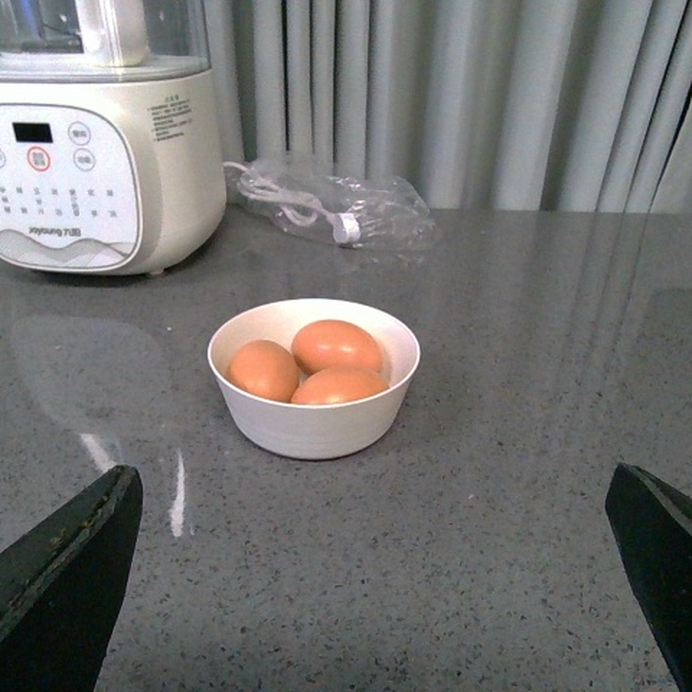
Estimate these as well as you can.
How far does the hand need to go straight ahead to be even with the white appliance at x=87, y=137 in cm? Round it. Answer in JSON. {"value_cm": 37}
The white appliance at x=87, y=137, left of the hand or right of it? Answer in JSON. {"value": "left"}
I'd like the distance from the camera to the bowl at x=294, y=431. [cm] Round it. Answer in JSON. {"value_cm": 29}
